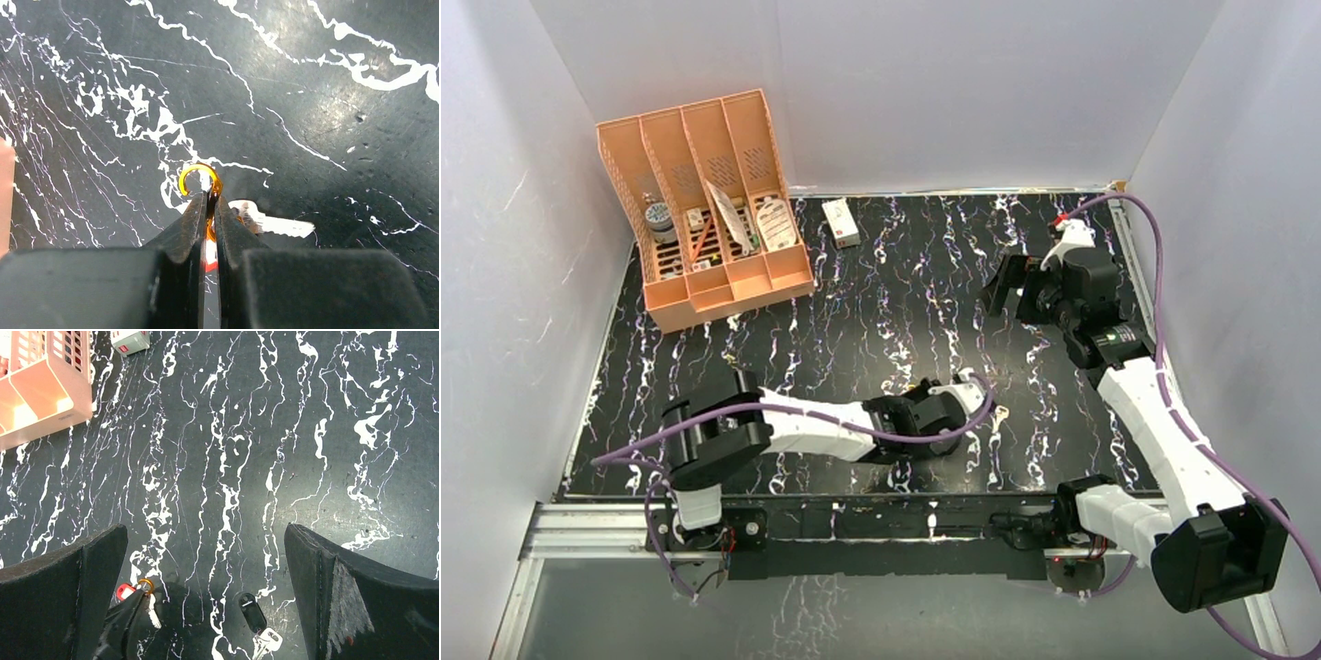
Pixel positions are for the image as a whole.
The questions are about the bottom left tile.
How long is the black-headed key at (251,612) in actual size?
(A) 0.05 meters
(B) 0.11 meters
Answer:
(A) 0.05 meters
Can the hand, opened 0.042 meters, get around the black-headed key at (251,612)?
(A) Yes
(B) No
Answer:
(A) Yes
